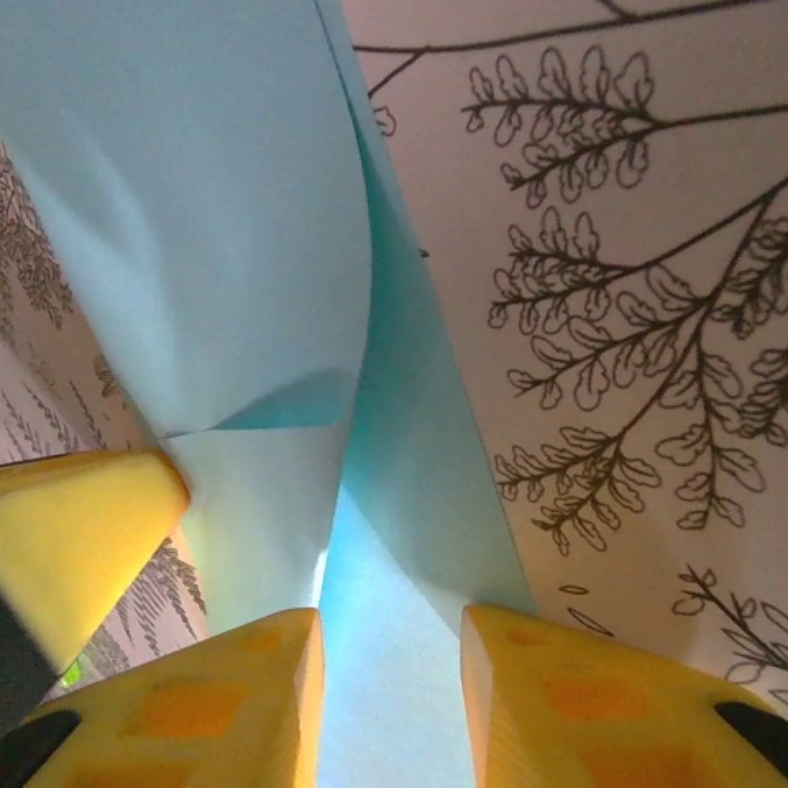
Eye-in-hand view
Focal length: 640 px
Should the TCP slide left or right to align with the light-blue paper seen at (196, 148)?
The light-blue paper seen at (196, 148)? left.
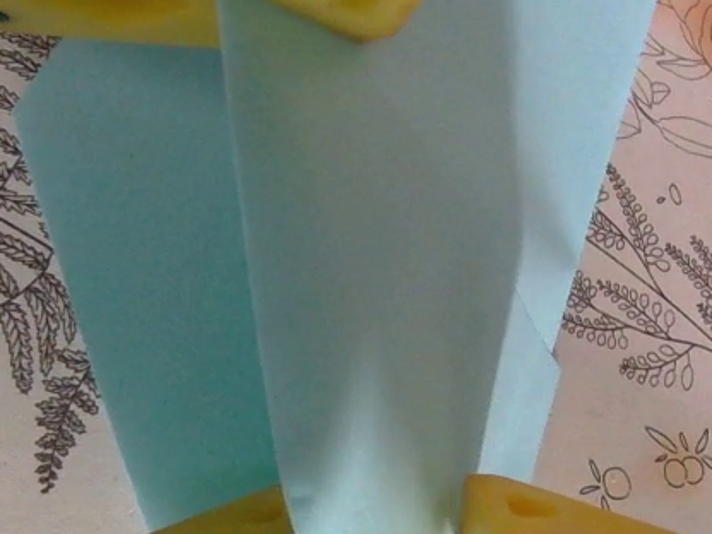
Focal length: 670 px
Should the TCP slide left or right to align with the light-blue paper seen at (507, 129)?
The light-blue paper seen at (507, 129)? right.
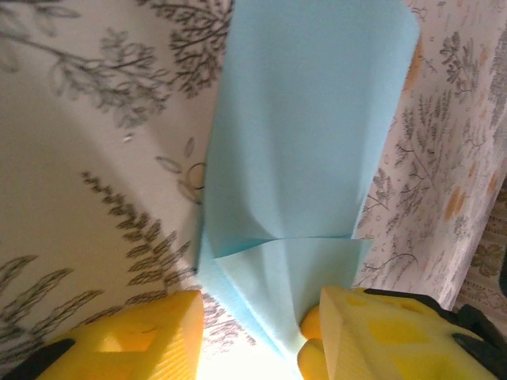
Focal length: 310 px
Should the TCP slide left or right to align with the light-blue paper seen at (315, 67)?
The light-blue paper seen at (315, 67)? right.
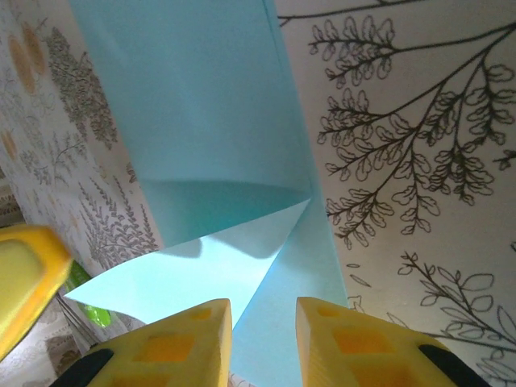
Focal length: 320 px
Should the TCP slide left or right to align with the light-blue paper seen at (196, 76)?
The light-blue paper seen at (196, 76)? left.
